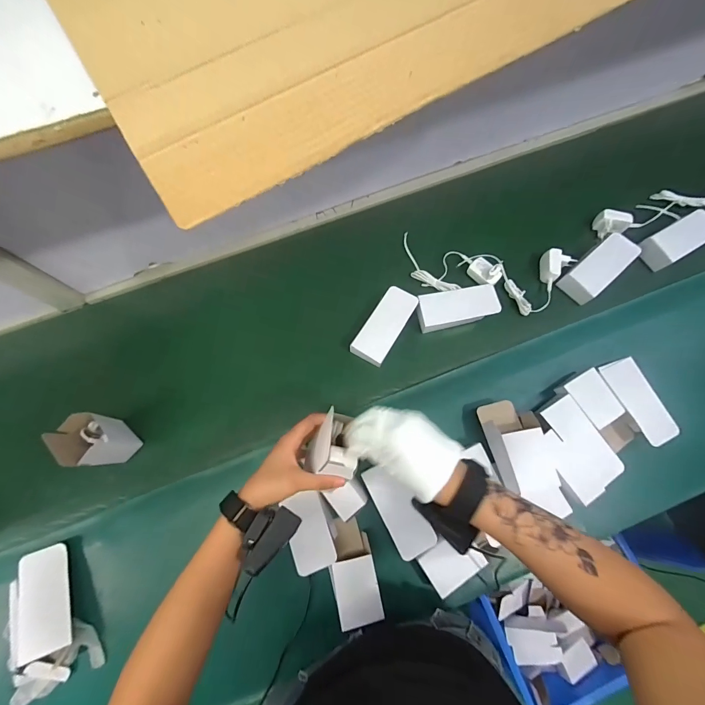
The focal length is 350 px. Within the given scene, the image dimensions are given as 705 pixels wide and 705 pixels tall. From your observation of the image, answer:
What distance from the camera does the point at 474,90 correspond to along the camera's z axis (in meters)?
0.687

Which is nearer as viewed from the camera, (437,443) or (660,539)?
(437,443)

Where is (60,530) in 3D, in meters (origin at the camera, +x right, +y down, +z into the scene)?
(-0.493, 0.301, 0.586)

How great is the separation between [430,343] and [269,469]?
417 mm

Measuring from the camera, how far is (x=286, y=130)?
0.252 m

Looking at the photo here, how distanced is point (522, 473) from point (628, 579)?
0.223 m

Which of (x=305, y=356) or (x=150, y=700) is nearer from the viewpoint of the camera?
(x=150, y=700)

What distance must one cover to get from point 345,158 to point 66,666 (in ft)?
3.227

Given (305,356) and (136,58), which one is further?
(305,356)

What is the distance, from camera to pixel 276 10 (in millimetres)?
305

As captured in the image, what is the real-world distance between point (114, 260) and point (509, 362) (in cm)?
79.3

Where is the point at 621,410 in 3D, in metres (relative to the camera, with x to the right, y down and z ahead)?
(0.460, 0.098, 0.591)

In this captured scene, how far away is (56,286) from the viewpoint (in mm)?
659

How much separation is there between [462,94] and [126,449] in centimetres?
91.9

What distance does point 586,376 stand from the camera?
60.3 centimetres

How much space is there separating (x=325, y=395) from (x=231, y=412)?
21.1cm

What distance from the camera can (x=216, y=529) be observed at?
0.380 metres

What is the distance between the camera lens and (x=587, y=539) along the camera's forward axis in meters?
0.314

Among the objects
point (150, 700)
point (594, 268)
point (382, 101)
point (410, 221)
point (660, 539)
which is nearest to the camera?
point (382, 101)

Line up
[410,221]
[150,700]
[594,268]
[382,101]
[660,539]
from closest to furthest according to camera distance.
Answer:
[382,101] → [150,700] → [594,268] → [410,221] → [660,539]

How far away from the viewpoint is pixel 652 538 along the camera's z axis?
3.488 feet

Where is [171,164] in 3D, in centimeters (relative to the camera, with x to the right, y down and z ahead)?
(-12.7, -13.2, 24.3)

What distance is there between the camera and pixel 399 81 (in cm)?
26.3
